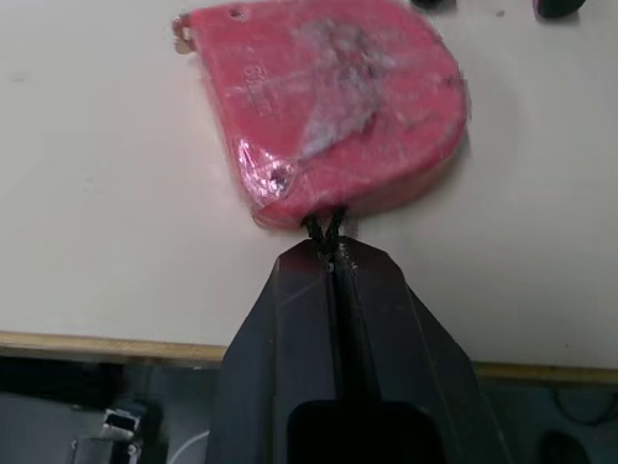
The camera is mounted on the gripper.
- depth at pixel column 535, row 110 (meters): 0.125
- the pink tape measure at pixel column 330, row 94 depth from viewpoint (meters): 0.103
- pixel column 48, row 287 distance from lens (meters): 0.096
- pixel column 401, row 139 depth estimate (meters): 0.102
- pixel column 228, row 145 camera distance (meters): 0.100
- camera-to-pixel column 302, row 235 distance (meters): 0.105
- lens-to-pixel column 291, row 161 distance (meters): 0.097
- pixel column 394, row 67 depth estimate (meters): 0.108
